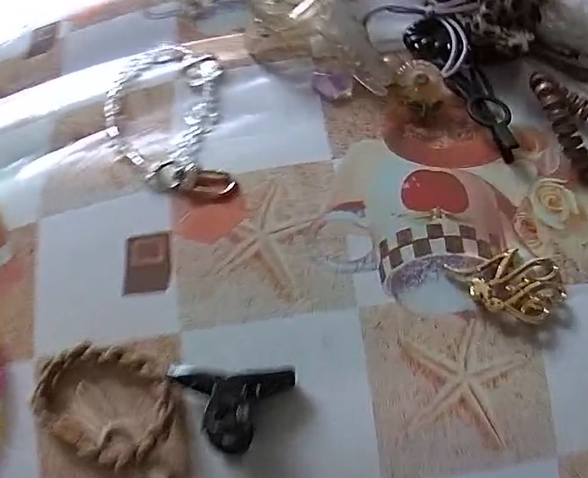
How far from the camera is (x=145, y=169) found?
0.699 feet

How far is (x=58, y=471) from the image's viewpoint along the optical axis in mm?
164

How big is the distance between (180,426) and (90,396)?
3.9 cm

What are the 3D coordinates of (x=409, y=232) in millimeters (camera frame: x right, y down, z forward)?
(43, -3, 189)

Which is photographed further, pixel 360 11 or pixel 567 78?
pixel 360 11

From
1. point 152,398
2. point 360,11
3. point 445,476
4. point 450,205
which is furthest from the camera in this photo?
point 360,11

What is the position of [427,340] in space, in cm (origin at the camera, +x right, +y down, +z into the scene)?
(4.7, 3.5, 17.2)

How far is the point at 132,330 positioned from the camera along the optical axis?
0.605 feet

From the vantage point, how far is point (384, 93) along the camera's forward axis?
0.696ft

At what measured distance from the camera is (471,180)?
197mm

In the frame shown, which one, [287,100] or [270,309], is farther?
[287,100]

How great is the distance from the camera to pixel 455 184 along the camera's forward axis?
0.197 m

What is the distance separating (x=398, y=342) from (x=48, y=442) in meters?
0.140

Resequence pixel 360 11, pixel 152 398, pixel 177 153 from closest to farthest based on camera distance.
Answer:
pixel 152 398 < pixel 177 153 < pixel 360 11

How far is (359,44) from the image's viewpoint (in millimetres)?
208

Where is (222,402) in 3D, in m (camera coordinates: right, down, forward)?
(-0.023, 0.052, 0.156)

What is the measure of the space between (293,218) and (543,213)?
0.101m

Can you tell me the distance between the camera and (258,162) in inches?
8.21

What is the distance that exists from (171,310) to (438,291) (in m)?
0.100

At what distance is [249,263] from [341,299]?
3.8 cm

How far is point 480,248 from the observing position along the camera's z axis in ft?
0.605

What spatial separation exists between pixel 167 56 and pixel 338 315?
0.524 feet
